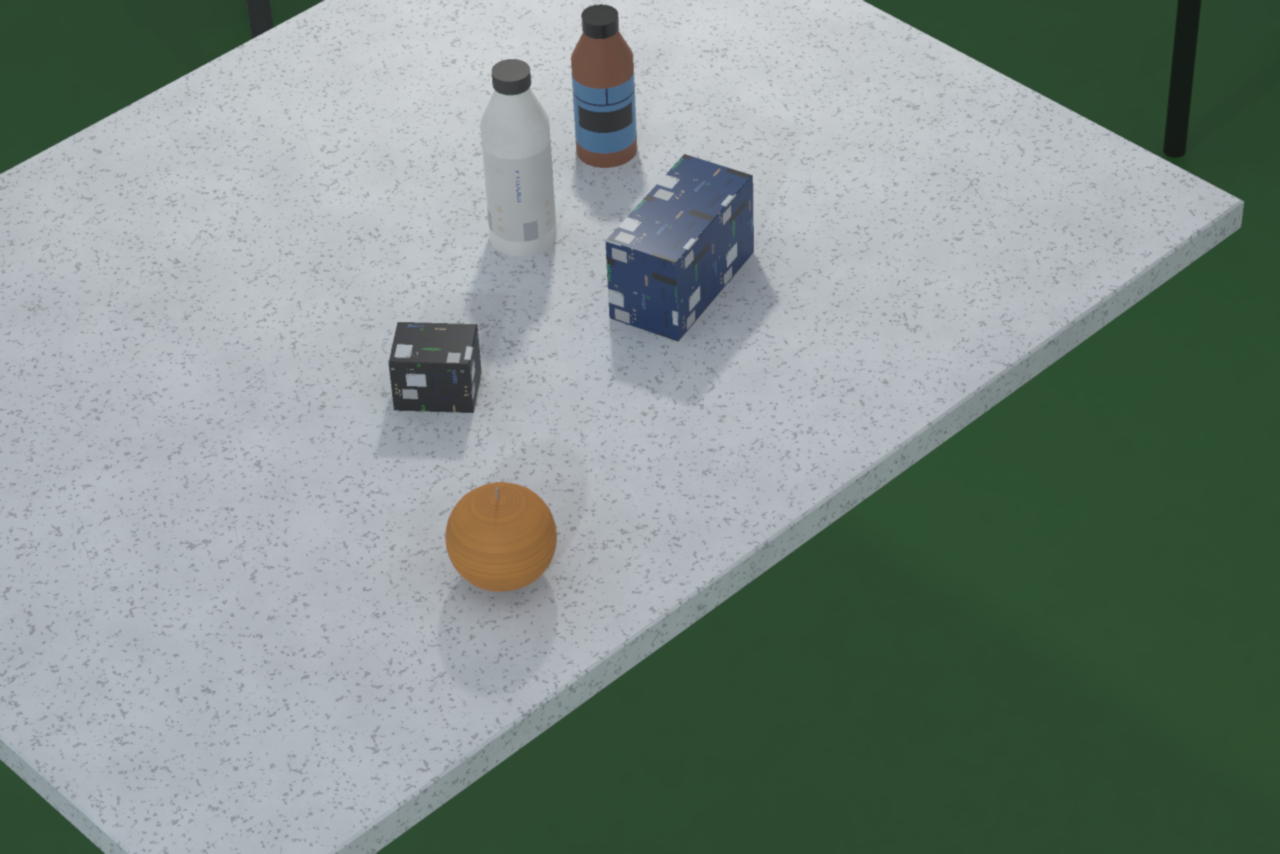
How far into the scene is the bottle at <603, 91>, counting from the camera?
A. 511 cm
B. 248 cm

B. 248 cm

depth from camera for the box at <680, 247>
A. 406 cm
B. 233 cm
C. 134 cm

B. 233 cm

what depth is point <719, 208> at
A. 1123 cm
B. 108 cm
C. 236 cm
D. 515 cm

C. 236 cm

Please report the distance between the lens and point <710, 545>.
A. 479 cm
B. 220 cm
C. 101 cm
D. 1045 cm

B. 220 cm

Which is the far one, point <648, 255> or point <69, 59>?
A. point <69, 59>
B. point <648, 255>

A. point <69, 59>

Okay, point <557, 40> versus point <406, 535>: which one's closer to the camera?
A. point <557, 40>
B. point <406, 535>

B. point <406, 535>

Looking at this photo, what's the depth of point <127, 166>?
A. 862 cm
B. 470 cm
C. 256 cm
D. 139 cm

C. 256 cm

